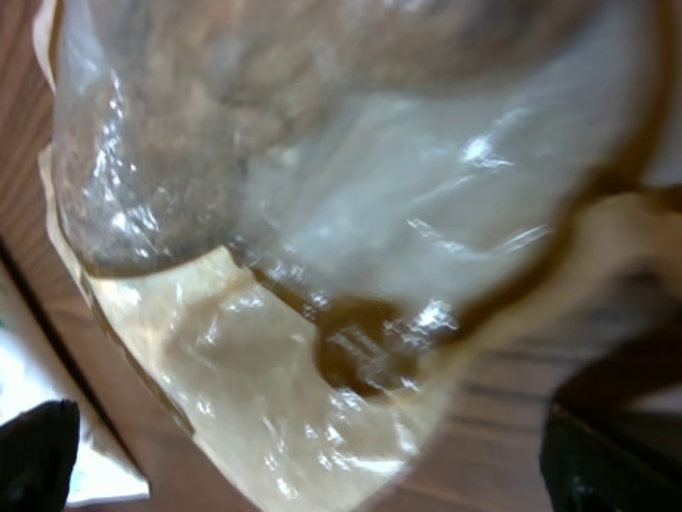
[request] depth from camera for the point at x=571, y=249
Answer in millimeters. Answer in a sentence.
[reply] The distance from the camera to the point at x=571, y=249 comes out to 86 millimetres.
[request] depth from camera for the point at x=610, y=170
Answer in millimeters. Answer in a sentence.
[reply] The distance from the camera to the point at x=610, y=170 comes out to 78 millimetres.
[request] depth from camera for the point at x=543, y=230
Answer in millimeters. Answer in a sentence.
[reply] The distance from the camera to the point at x=543, y=230 comes out to 87 millimetres.
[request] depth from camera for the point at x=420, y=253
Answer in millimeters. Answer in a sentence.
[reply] The distance from the camera to the point at x=420, y=253 comes out to 102 millimetres.
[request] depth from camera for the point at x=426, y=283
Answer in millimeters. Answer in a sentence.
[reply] The distance from the camera to the point at x=426, y=283 comes out to 105 millimetres.
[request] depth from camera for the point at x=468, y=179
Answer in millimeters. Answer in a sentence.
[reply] The distance from the camera to the point at x=468, y=179 comes out to 91 millimetres.
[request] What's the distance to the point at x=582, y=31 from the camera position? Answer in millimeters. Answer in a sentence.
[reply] The point at x=582, y=31 has a depth from the camera of 72 millimetres.
